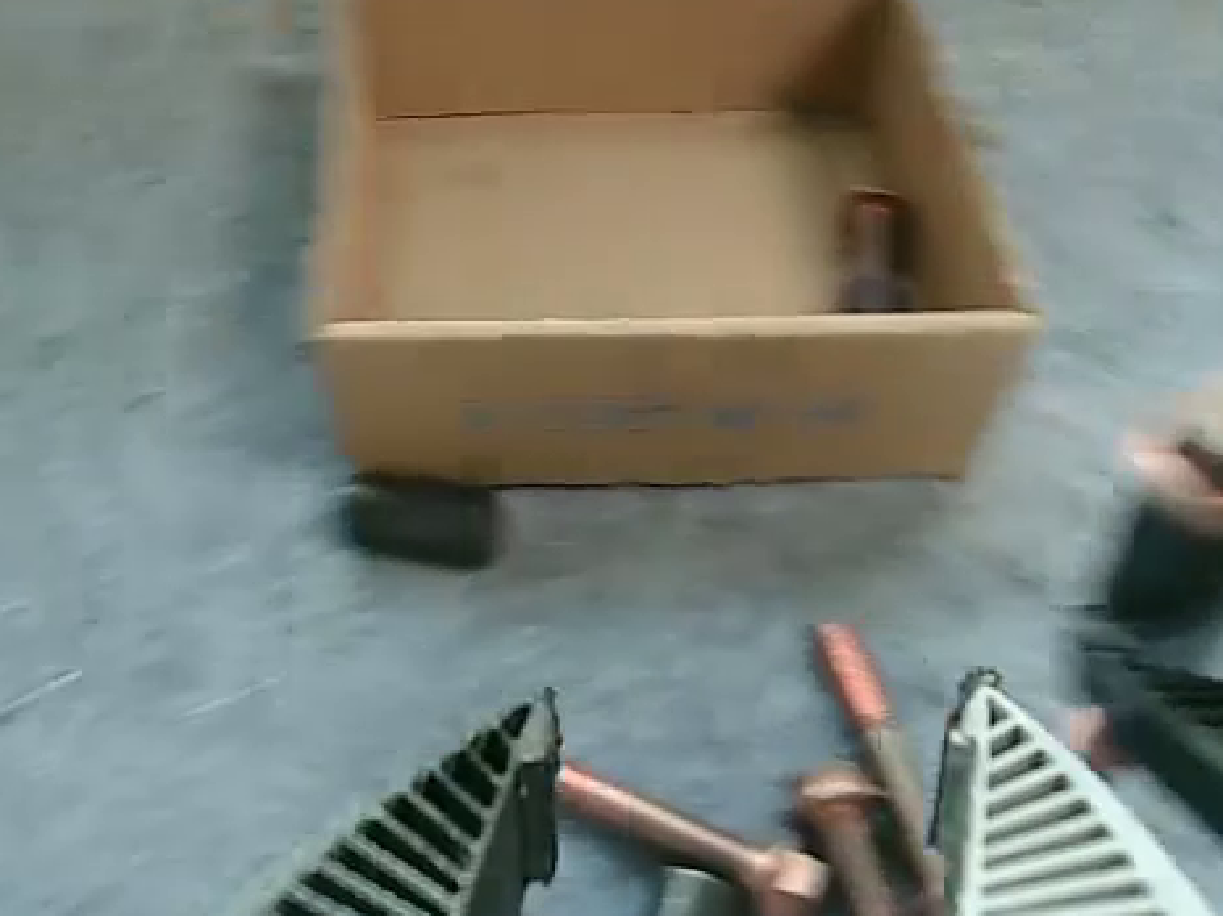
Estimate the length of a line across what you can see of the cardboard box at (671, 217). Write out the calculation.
Actual size ~ 15.0 cm
Edge pixels: (318, 224), (991, 211)
Size in pixels = sqrt((991 - 318)**2 + (224 - 211)**2) = 673 px
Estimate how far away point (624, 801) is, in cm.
22.8
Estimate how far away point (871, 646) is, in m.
0.256
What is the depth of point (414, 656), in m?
0.257
